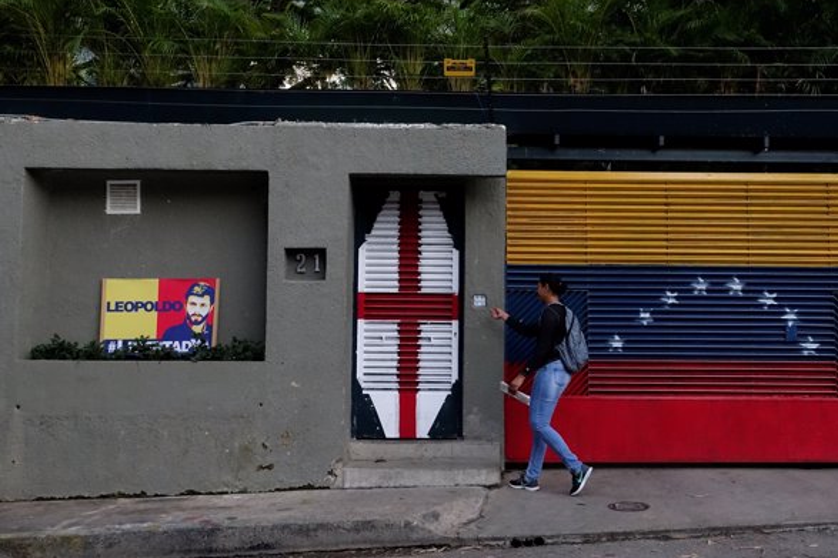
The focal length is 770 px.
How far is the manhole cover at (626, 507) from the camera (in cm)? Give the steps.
Endpoints: (607, 506), (649, 506)
True size ≈ 33.7 cm
Apparent size = 649 - 607 = 42 px
Distance from the camera = focal length · true size / apparent size = 770 · 33.7 / 42 = 617.8 cm
